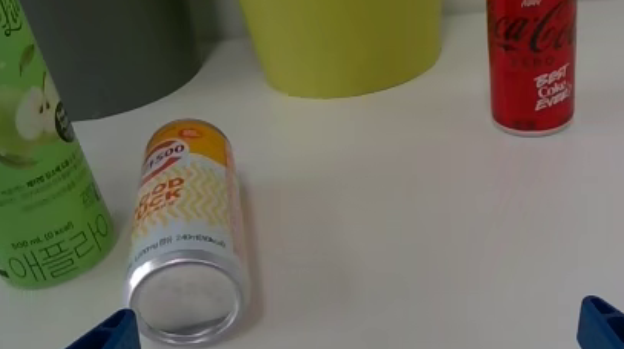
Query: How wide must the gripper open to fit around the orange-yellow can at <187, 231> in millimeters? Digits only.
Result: 50
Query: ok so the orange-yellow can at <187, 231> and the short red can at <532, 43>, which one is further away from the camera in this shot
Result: short red can
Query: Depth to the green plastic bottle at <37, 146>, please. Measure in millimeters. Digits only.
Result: 288
